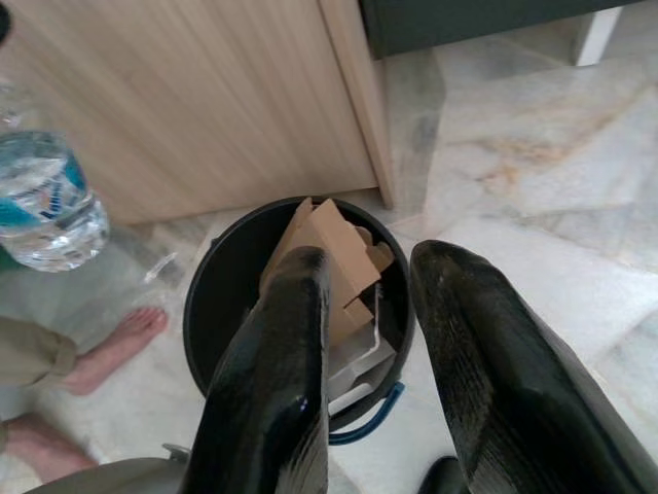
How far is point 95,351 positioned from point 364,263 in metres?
0.63

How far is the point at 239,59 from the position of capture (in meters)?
0.46

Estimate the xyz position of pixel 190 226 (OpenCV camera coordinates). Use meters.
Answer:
(-0.299, -0.033, 0.914)

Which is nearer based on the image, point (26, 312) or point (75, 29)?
point (75, 29)

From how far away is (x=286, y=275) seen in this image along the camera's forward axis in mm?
75

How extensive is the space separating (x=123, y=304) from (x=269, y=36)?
704 millimetres

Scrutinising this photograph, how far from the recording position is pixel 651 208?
676mm

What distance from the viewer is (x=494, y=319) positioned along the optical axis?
6.5cm

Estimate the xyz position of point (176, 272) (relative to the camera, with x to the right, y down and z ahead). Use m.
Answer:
(-0.323, 0.064, 0.892)

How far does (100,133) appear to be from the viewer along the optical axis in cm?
57.2

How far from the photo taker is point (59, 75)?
1.529 feet

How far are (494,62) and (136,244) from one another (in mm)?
861

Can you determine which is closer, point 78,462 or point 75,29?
point 75,29

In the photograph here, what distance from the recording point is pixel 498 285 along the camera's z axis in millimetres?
72

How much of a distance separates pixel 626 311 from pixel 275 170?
59.9 centimetres

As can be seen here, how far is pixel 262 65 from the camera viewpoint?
0.47 meters

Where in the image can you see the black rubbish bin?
(221, 298)

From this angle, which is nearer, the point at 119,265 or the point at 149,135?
the point at 149,135
